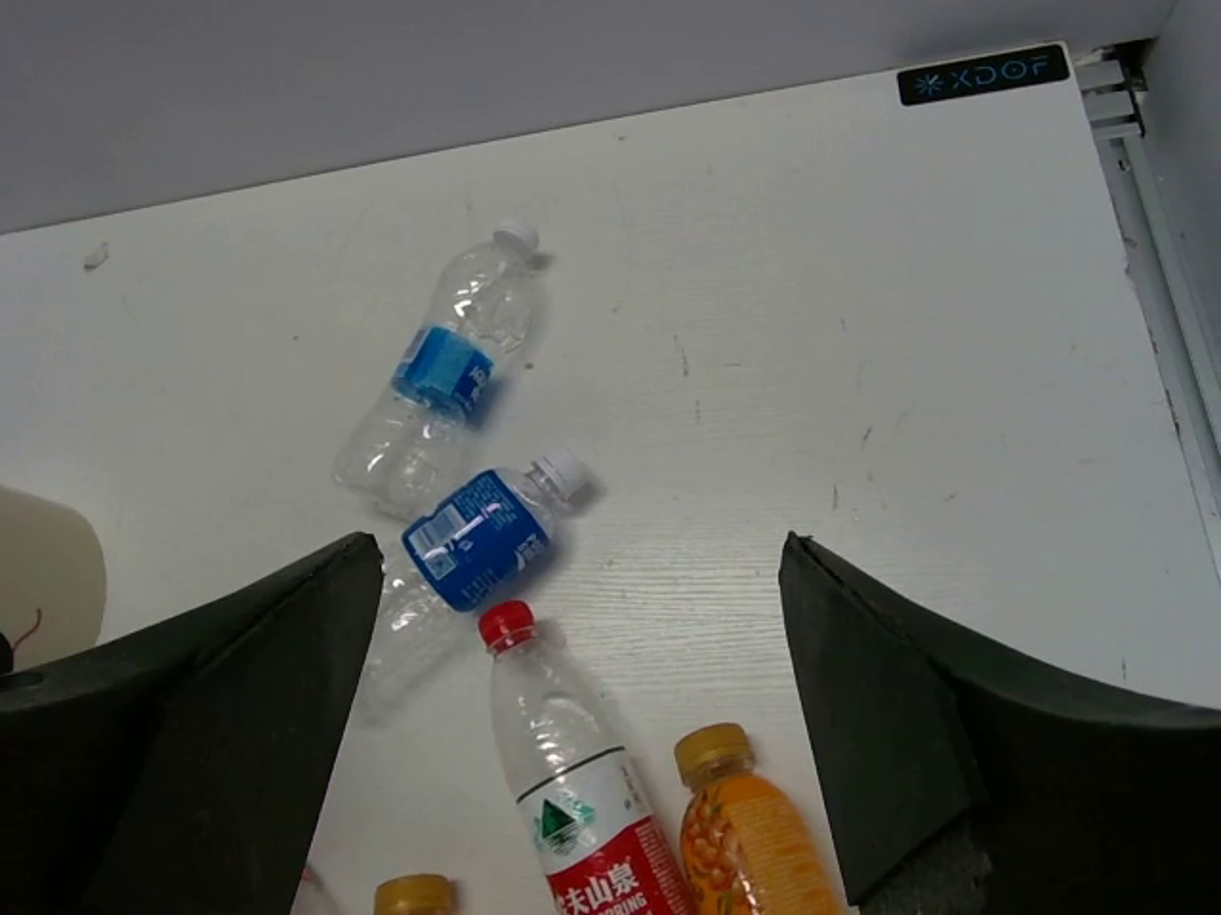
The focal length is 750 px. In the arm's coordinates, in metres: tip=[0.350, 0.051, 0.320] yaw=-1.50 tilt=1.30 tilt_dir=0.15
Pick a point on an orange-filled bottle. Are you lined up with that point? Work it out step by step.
Orange-filled bottle: pixel (752, 862)
Where the gripper would land if lowered straight down: (737, 706)
Offset right in the picture ~ 0.010 m
Offset up in the picture ~ -0.075 m
Picture right, in the arm's axes = (cos(yaw), sin(yaw)) = (cos(-1.50), sin(-1.50)) = (0.071, -0.997)
Picture up, in the arm's axes = (-sin(yaw), cos(yaw)) = (0.997, 0.071)
Move = offset right * picture right + offset up * picture up = 0.010 * (0.071, -0.997) + (-0.075) * (0.997, 0.071) = (-0.074, -0.015) m
New position = tip + move = (0.350, 0.051) + (-0.074, -0.015) = (0.276, 0.036) m
Length of the move = sqrt((-0.074)**2 + (-0.015)**2) = 0.076 m
Lined up (within 0.02 m)? 0.076 >= 0.02, so no
